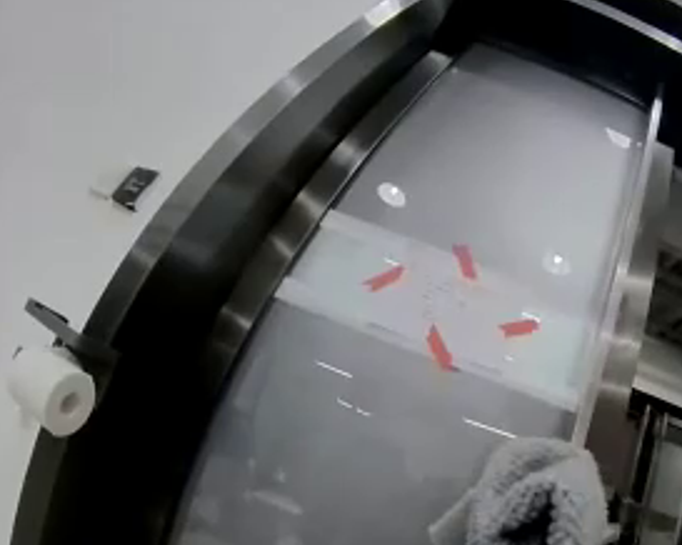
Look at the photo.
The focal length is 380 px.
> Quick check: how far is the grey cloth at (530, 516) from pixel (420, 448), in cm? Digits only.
56.6
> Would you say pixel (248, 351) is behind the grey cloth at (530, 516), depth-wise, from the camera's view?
Yes.
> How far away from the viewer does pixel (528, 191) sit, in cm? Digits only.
81.6
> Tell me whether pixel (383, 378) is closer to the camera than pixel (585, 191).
Yes.
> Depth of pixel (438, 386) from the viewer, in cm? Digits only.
63.2
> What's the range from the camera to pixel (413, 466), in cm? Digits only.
57.1
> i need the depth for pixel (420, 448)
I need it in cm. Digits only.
58.3
